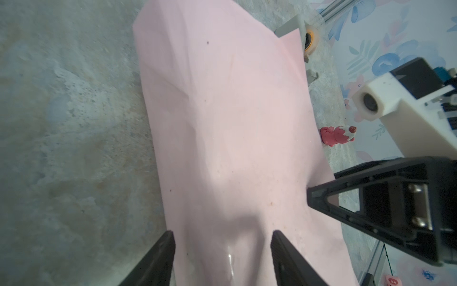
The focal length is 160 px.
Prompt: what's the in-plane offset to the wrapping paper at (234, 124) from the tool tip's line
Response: right by 0.6 cm, up by 5.5 cm

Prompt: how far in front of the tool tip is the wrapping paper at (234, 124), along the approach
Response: 2.8 cm

